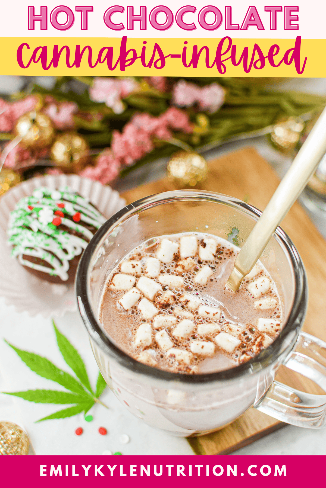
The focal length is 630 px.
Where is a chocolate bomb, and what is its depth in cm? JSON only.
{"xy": [53, 232], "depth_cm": 35.3}
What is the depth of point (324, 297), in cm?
34.8
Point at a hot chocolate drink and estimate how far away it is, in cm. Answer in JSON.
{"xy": [189, 305], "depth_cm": 28.0}
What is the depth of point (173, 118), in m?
0.41
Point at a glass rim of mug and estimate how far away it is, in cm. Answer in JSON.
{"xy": [179, 376], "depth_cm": 24.0}
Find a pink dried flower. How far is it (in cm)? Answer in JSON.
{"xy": [136, 142], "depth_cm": 39.8}
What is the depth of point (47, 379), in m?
0.33
